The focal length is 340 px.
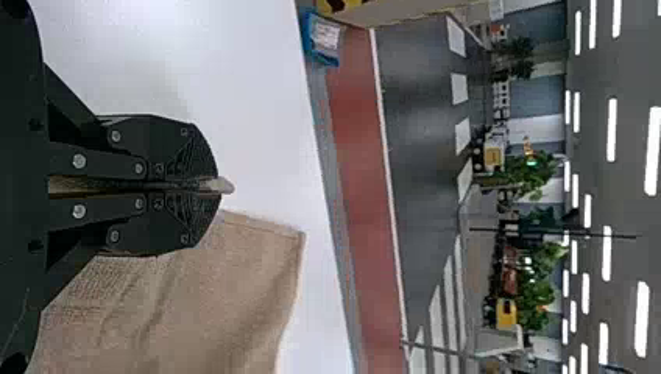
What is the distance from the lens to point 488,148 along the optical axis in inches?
307.54

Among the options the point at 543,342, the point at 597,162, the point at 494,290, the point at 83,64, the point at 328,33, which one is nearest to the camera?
the point at 83,64

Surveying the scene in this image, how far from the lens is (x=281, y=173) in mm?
360

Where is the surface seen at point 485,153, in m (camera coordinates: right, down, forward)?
(3.621, -0.752, 7.865)

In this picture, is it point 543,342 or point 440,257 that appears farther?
point 543,342

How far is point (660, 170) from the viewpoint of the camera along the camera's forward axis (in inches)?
177.34

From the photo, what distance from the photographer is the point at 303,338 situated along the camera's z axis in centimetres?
38.5

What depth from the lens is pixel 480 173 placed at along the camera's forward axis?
26.817 feet

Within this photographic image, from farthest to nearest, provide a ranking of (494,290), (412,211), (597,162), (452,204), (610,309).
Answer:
(494,290) > (597,162) > (610,309) > (452,204) > (412,211)

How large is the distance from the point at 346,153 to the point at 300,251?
199.9 cm

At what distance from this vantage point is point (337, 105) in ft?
7.320

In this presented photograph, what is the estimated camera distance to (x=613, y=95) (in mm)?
6524

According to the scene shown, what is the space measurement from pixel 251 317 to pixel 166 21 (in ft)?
0.824

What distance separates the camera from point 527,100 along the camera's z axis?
12.368m

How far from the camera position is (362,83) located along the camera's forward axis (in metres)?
2.589

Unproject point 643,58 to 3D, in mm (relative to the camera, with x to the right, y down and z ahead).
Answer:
(4767, -1944, 5113)

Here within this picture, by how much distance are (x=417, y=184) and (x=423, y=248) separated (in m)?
0.769

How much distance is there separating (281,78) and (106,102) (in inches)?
7.28

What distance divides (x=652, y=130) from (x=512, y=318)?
4.804 meters

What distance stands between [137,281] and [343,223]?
207.9cm

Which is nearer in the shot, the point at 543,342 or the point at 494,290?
the point at 494,290

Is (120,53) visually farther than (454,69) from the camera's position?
No

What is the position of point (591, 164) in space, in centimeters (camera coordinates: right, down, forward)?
(654.3, -53.3, 838.1)
